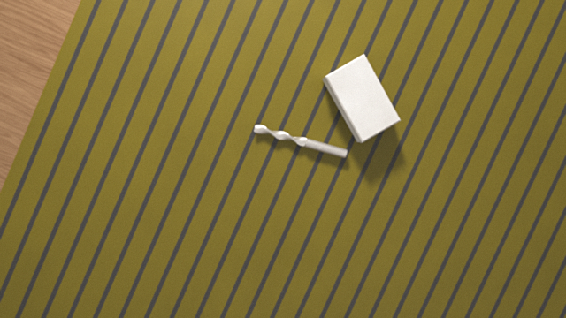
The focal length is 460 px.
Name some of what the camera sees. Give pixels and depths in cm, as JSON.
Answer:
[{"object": "block", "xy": [361, 99], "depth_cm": 38.9}]

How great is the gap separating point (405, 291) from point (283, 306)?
0.115 meters

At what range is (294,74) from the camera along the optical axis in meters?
0.408

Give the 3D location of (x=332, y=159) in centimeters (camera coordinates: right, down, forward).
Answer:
(4.5, 0.0, 41.4)

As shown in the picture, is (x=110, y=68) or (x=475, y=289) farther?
(x=475, y=289)

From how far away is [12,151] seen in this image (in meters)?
1.088

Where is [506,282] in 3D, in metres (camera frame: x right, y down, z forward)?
(0.211, 0.116, 0.429)

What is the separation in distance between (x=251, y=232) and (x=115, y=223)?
123 mm

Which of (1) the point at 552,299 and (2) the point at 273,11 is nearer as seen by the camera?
(2) the point at 273,11

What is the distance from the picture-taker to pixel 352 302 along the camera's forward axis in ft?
1.391

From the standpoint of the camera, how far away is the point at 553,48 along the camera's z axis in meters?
0.417

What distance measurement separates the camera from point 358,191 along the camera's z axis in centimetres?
41.7

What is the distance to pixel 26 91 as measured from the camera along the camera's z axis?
1080 millimetres

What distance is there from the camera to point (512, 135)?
1.379 feet

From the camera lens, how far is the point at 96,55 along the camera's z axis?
0.399 m

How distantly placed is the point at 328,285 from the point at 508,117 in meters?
0.228

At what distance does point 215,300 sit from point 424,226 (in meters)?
0.204
